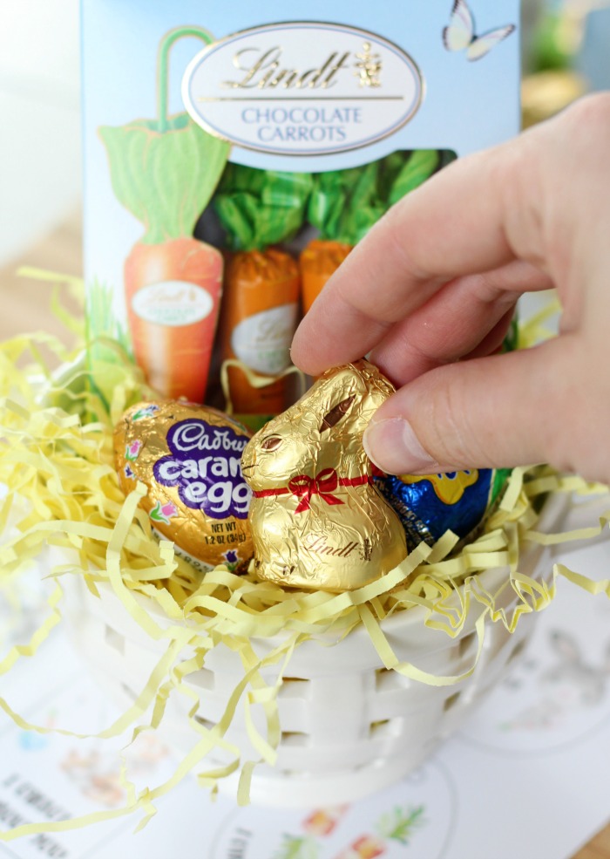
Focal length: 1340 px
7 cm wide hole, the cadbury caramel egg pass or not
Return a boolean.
True
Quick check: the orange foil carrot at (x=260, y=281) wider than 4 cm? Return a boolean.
False
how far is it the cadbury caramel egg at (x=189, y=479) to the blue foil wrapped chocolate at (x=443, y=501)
The actual distance between the cadbury caramel egg at (x=189, y=479) and the blue foil wrapped chocolate at (x=443, y=501) is close to 6.7 cm.
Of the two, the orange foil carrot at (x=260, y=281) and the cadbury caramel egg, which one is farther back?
Comparing the cadbury caramel egg and the orange foil carrot at (x=260, y=281), the more distant object is the orange foil carrot.
